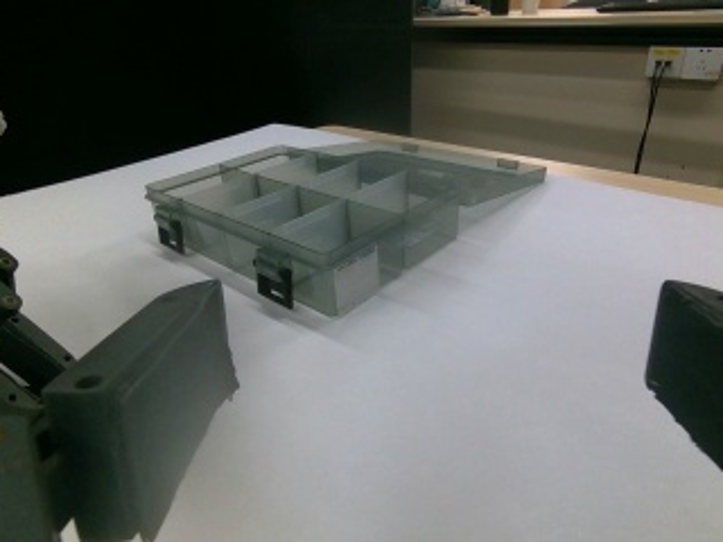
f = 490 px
In this picture, how far from the camera is pixel column 690, row 156?

1.291 metres

How far does the camera sit from pixel column 292, row 339?

0.261 metres

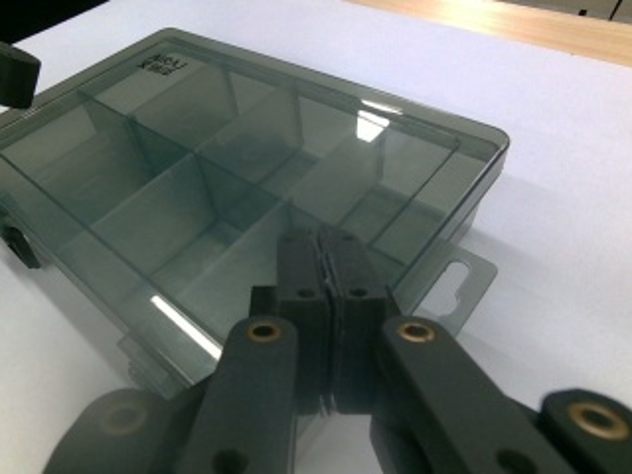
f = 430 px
In this picture, how far from the camera is pixel column 16, row 200?

0.154 metres

How far does the camera sit from pixel column 524, row 180?

0.204 metres

